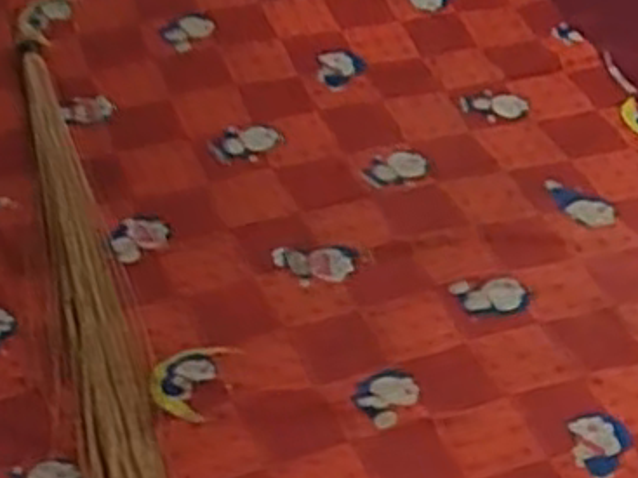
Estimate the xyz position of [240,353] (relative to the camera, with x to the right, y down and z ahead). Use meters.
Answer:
(-0.080, 0.118, 1.134)

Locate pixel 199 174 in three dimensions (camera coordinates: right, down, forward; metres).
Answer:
(-0.148, -0.079, 1.382)

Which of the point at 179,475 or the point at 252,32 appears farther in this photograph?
the point at 252,32

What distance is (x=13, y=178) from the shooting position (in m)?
1.35

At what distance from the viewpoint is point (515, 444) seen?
104.1 centimetres

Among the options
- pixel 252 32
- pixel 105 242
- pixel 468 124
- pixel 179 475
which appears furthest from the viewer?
pixel 252 32

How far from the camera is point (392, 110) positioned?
4.546 ft

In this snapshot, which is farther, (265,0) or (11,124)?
(265,0)

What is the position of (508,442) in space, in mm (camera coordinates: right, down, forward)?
(180, 193, 1044)

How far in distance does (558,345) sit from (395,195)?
0.896 ft

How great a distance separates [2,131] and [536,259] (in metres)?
0.72

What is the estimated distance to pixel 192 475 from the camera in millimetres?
1014

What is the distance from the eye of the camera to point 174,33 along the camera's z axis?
1571mm

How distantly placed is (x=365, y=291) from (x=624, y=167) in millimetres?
389

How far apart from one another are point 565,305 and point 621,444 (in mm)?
195

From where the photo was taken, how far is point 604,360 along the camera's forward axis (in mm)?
1117

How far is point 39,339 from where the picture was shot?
1.15m

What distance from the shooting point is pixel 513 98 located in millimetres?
1417

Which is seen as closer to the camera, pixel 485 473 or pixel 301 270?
pixel 485 473

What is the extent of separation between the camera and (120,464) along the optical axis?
102.1cm

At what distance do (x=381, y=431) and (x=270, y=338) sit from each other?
0.17 meters

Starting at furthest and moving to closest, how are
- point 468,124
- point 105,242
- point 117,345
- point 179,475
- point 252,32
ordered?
point 252,32 > point 468,124 > point 105,242 > point 117,345 > point 179,475

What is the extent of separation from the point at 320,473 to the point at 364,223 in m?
0.33
